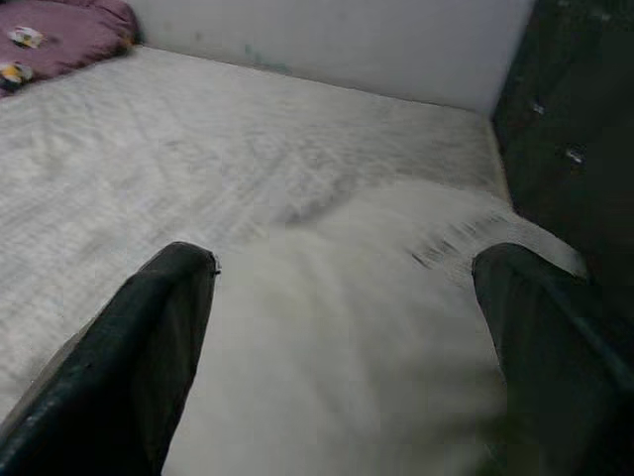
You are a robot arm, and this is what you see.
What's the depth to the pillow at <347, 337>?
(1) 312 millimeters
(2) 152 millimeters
1
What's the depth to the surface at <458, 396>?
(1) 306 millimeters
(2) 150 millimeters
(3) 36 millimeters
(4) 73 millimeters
1
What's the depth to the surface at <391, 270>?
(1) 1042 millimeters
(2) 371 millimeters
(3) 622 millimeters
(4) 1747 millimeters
2
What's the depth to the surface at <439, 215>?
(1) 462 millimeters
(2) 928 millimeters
1
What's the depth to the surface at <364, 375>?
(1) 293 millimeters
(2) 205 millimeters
1
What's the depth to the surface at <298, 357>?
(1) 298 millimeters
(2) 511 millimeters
1
